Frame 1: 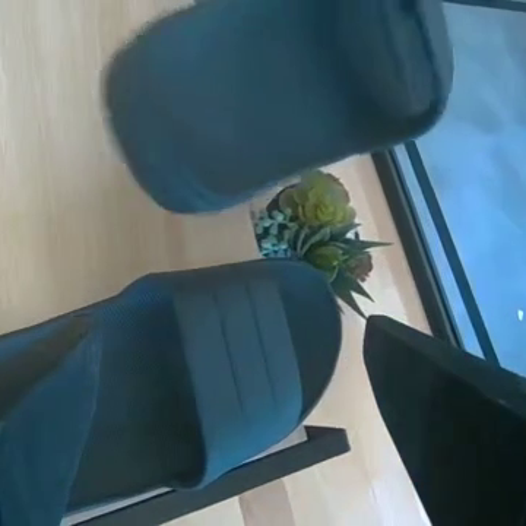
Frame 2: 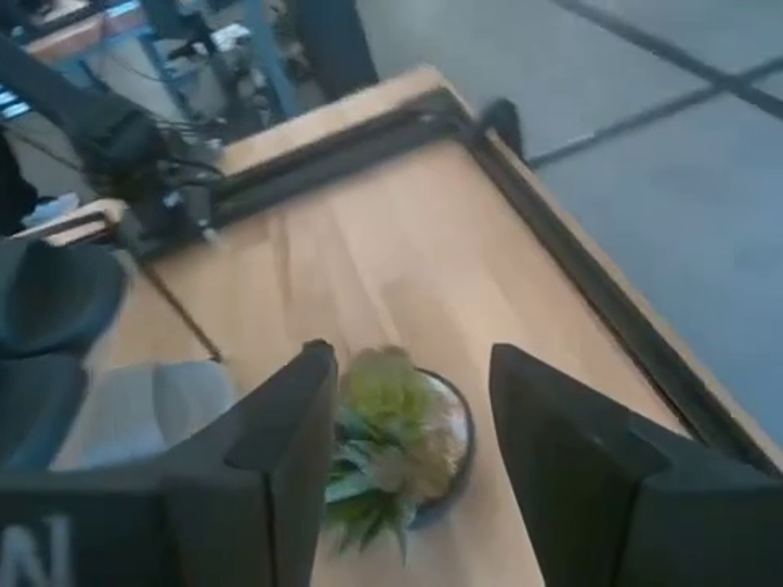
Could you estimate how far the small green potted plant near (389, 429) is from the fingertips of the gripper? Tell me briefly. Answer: The small green potted plant near (389, 429) is 0.202 metres away.
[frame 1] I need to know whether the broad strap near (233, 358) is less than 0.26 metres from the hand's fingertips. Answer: yes
